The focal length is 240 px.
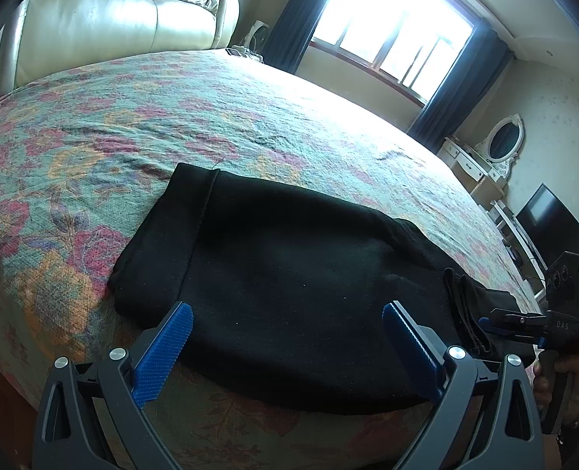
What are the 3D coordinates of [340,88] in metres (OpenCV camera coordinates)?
(0.673, -1.901, 2.636)

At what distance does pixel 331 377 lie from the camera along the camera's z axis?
12.8 cm

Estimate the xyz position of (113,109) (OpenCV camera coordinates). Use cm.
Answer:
(-29.5, -21.3, 27.6)

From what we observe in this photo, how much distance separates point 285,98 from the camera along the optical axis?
0.672 meters

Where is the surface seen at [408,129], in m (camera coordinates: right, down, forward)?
(1.669, -1.481, 2.811)

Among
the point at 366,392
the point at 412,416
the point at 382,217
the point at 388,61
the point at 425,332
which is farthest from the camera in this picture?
the point at 388,61

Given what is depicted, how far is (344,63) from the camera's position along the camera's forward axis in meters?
2.406

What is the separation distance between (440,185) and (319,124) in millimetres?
581

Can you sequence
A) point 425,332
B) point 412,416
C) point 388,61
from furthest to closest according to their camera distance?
point 388,61 > point 412,416 > point 425,332

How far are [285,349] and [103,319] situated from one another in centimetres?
11.8

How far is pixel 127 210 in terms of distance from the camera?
0.569 ft

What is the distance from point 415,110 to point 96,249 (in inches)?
141.10

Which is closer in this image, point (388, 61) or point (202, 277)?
point (202, 277)

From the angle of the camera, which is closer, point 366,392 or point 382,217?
point 366,392

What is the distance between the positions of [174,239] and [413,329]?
0.161 m

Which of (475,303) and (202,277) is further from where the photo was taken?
(475,303)

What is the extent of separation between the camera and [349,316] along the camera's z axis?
0.548ft

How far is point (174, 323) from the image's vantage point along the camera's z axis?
0.089 meters

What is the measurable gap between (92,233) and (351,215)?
9.55 inches

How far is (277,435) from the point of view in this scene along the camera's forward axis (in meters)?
0.113

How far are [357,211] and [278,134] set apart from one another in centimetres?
26.1

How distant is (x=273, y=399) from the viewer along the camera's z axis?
12.3cm

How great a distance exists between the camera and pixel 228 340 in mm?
122
